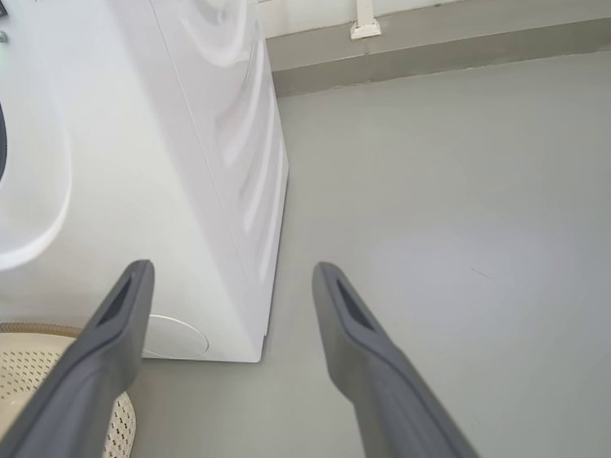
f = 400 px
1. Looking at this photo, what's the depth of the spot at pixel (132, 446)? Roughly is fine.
18 in
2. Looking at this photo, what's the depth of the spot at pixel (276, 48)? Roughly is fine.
40 in
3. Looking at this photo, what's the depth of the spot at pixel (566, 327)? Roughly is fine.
20 in
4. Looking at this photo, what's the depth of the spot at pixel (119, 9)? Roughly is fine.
8 in
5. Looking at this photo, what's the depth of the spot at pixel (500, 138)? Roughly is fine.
30 in
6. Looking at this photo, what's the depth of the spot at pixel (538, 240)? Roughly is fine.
23 in
